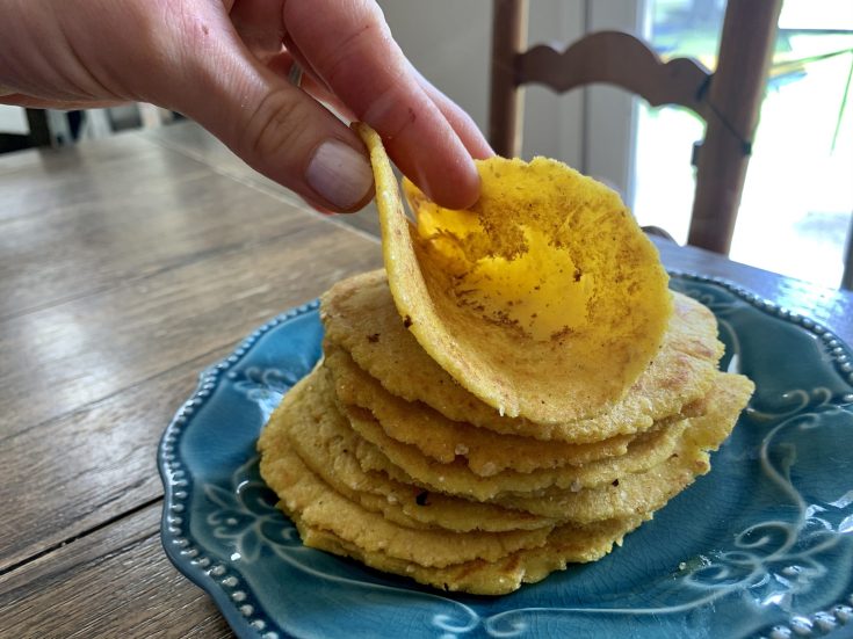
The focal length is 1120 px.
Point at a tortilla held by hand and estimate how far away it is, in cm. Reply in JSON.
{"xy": [526, 287], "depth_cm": 33.1}
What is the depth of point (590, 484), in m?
0.300
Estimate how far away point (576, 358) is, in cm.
30.3
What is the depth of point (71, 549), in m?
0.326
